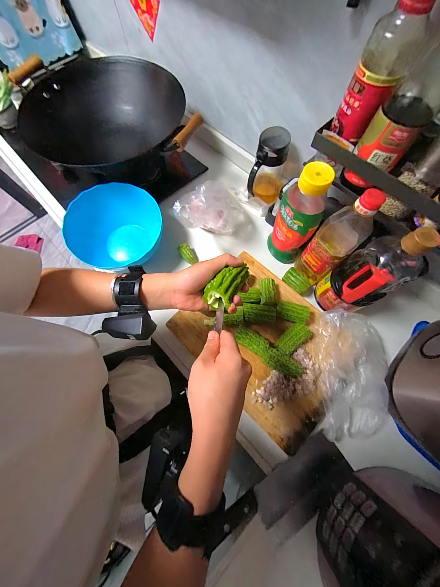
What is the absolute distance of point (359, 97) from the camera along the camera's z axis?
0.990 ft

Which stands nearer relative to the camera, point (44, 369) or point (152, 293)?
point (44, 369)

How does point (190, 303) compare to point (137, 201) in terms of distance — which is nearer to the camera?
point (190, 303)

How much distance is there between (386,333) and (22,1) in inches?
62.76

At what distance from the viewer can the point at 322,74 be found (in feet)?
1.222

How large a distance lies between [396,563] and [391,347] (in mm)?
386

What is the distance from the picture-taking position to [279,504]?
15.03 inches

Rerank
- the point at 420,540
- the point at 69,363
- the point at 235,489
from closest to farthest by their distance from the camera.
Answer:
the point at 69,363, the point at 420,540, the point at 235,489

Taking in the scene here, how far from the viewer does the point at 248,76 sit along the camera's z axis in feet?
1.543

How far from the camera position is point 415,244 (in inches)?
11.05

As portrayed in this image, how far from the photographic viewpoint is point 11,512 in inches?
5.35

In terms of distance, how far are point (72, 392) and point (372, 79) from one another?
532mm

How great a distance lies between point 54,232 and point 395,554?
229.7 centimetres

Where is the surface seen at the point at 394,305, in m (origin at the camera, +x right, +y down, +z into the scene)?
(0.430, 0.030, 0.507)

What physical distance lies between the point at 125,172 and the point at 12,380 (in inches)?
32.82

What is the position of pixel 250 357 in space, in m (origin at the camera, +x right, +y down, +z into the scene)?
(0.068, 0.140, 0.453)

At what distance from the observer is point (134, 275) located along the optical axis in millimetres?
291

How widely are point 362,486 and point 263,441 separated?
0.161 m

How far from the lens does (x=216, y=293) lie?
10.89 inches

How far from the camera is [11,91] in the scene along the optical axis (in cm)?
74.3

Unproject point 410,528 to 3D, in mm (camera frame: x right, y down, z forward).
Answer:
(228, 280, 245)

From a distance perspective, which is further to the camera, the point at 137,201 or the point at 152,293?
the point at 137,201

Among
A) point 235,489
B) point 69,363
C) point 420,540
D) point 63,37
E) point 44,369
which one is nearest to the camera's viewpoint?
point 44,369
